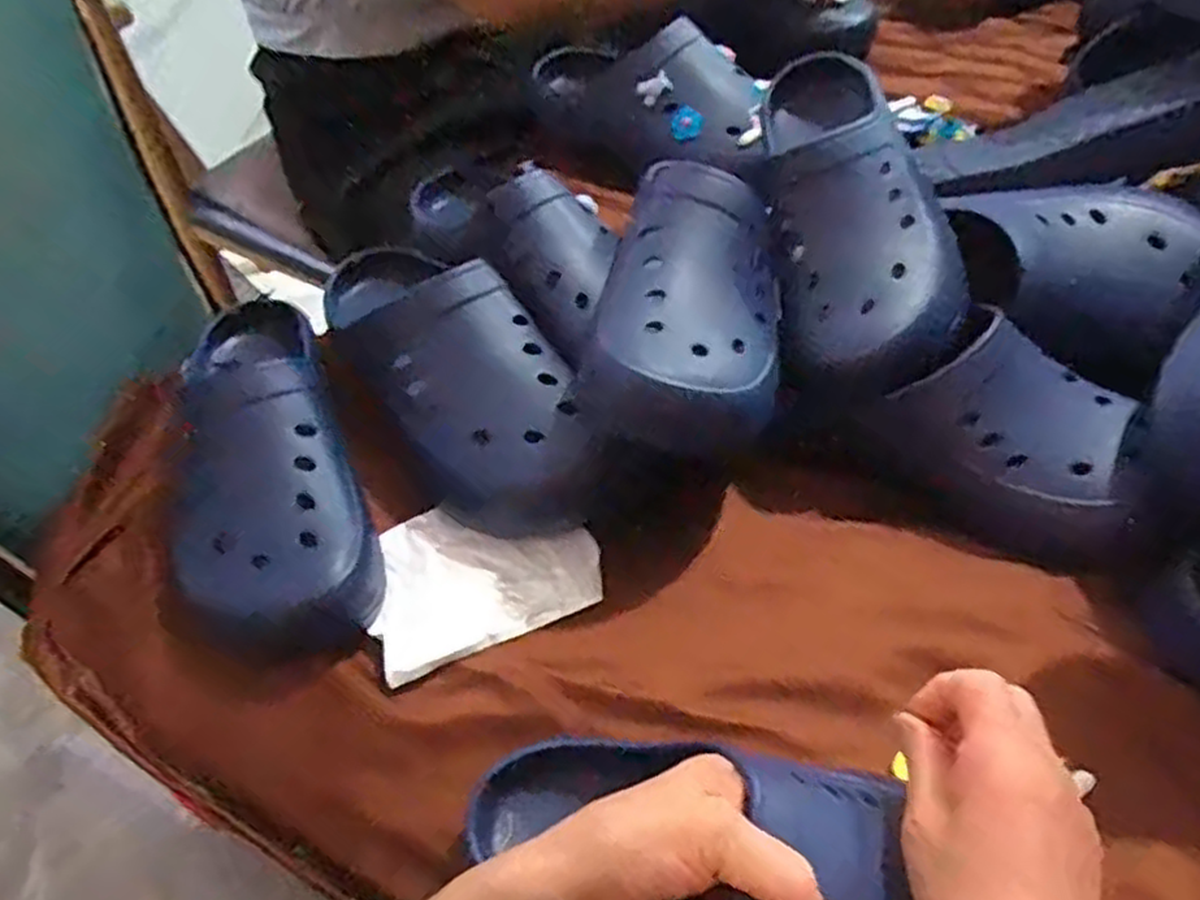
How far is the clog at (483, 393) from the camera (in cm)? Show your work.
Edges: (379, 249), (566, 529)
Actual size ~ 21.5 cm
Size in pixels = sqrt((566 - 379)**2 + (529 - 249)**2) = 337 px
Focal length ~ 830 px
Depth = focal length * actual size / size in pixels = 830 * 21.5 / 337 = 53.0 cm
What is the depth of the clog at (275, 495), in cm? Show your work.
Edges: (223, 313), (328, 651)
Actual size ~ 20.7 cm
Size in pixels = sqrt((328 - 223)**2 + (651 - 313)**2) = 354 px
Depth = focal length * actual size / size in pixels = 830 * 20.7 / 354 = 48.5 cm
